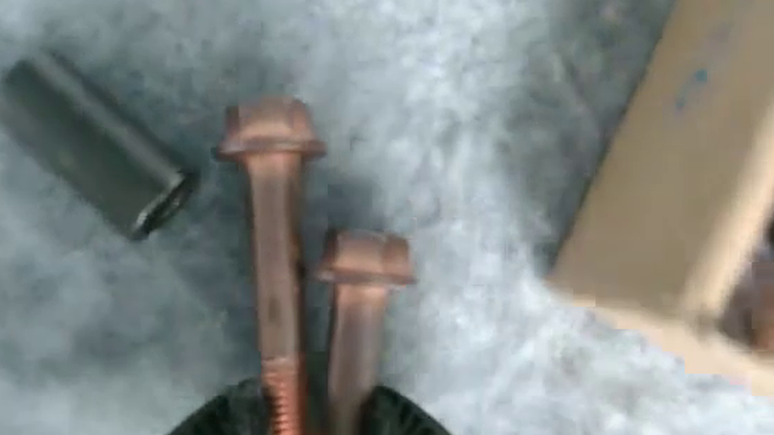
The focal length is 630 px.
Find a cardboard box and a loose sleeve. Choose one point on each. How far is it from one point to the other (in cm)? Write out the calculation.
Cardboard box: pixel (678, 159), depth ≈ 9.7 cm
Loose sleeve: pixel (91, 144), depth ≈ 11.2 cm
Offset in the image plane ≈ 9.6 cm
Depth offset = 11.2 - 9.7 = 1.5 cm
Straight-line distance = √(offset in the image plane² + depth offset²) = √(9.6² + 1.5²) = 9.7 cm
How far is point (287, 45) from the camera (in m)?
0.125
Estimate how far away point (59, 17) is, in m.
0.123
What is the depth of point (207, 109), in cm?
12.5
